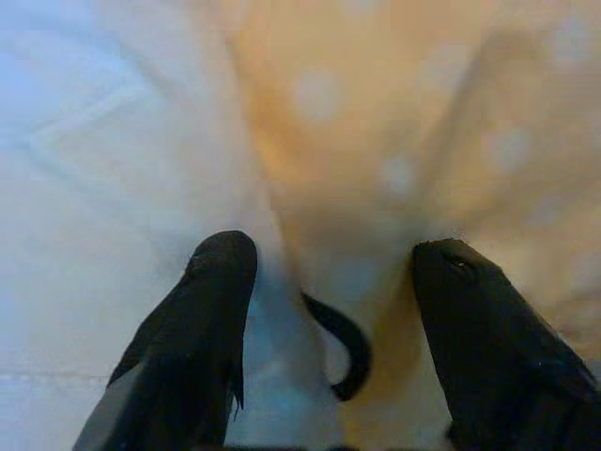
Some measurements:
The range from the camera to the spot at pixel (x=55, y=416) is 9.9 centimeters.
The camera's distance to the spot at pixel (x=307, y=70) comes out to 8.3 centimeters.
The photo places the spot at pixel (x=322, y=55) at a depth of 8.1 centimeters.
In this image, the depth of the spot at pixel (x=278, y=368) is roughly 10.3 centimeters.
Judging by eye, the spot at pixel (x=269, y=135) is 9.1 centimeters from the camera.
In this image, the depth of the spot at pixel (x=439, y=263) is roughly 8.5 centimeters.
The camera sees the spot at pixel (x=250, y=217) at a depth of 9.8 centimeters.
